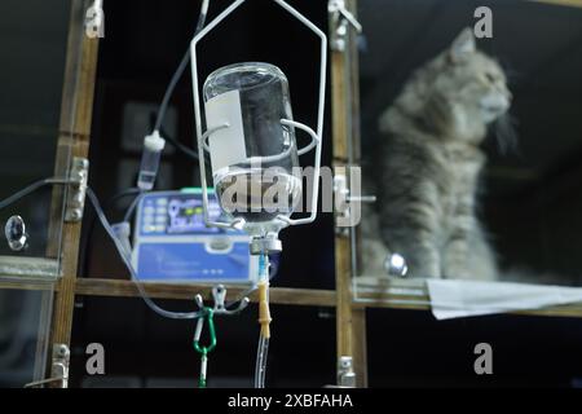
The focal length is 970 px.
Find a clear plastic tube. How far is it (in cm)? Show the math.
Position in the image: (261, 361)
Edges: (259, 387), (264, 337)
Apparent size = √((264 − 259)² + (387 − 337)²) = 50 px
True size ≈ 5.0 cm
Distance = focal length × true size / apparent size = 970 × 5.0 / 50 = 97.0 cm
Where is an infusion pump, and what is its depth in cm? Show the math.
Position in the image: (188, 242)
Edges: (136, 220), (256, 271)
Apparent size = √((256 − 136)² + (271 − 220)²) = 130 px
True size ≈ 15.7 cm
Distance = focal length × true size / apparent size = 970 × 15.7 / 130 = 117.1 cm
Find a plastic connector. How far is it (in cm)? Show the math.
Position in the image: (150, 161)
Edges: (144, 189), (157, 131)
Apparent size = √((157 − 144)² + (189 − 131)²) = 59 px
True size ≈ 7.5 cm
Distance = focal length × true size / apparent size = 970 × 7.5 / 59 = 123.3 cm
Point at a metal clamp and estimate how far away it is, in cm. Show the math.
Position in the image: (76, 189)
Edges: (73, 220), (80, 158)
Apparent size = √((80 − 73)² + (220 − 158)²) = 62 px
True size ≈ 7.1 cm
Distance = focal length × true size / apparent size = 970 × 7.1 / 62 = 111.1 cm
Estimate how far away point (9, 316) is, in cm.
111.6
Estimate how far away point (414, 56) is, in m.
1.478
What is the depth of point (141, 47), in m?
1.395
